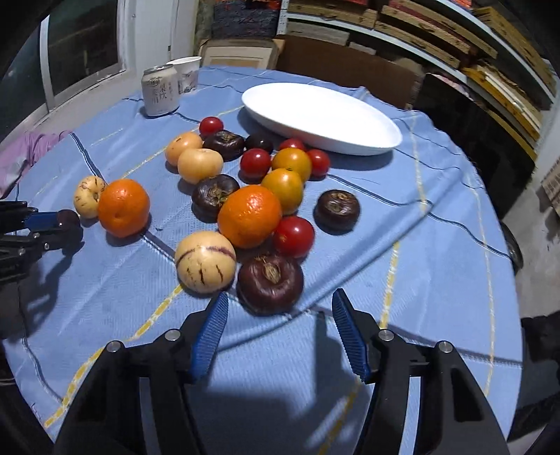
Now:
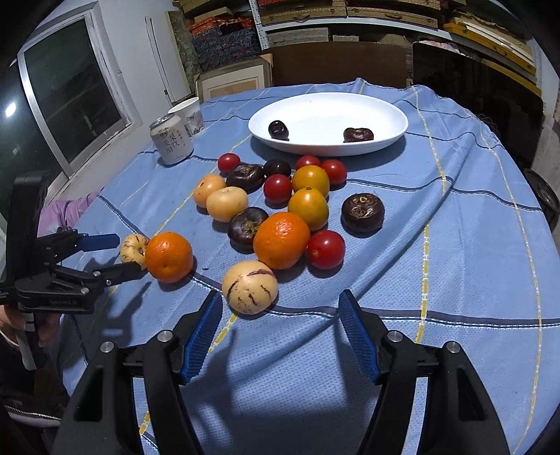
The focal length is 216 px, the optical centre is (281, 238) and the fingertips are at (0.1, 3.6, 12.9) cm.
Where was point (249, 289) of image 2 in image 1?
[202, 264]
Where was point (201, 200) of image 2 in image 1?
[173, 155]
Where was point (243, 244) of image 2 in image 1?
[204, 210]
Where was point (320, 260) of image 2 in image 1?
[286, 247]
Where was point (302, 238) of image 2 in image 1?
[273, 218]
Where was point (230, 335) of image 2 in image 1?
[171, 307]
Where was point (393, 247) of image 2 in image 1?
[364, 254]
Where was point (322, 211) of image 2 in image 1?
[297, 196]
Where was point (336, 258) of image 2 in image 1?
[304, 248]
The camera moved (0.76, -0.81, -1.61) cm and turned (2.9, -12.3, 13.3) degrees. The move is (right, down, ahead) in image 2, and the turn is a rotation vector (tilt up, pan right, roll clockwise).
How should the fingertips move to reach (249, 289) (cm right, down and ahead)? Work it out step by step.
In image 1: (202, 264)
Lens distortion: too large to triangulate
Depth by eye ~ 14.0 cm
Right of the camera = (x - centre x) * depth / focal length = (249 - 281) * 14.0 / 216 = -2.1 cm
Down from the camera = (y - centre y) * depth / focal length = (289 - 238) * 14.0 / 216 = 3.3 cm
Offset = (right, down, depth) - fingertips = (-2.1, 3.3, 14.0) - (0.1, 3.6, 12.9) = (-2.2, -0.3, 1.1) cm
Is that point where the fingertips would close? maybe
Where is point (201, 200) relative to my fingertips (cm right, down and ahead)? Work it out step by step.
In image 1: (173, 155)
Lens distortion: too large to triangulate
Depth by eye ~ 22.7 cm
Right of the camera ~ -8.9 cm
Down from the camera ~ -4.3 cm
Offset = (right, down, depth) - fingertips = (-8.9, -4.3, 22.7) - (0.1, 3.6, 12.9) = (-9.0, -7.9, 9.8) cm
Is that point where the fingertips would close? no
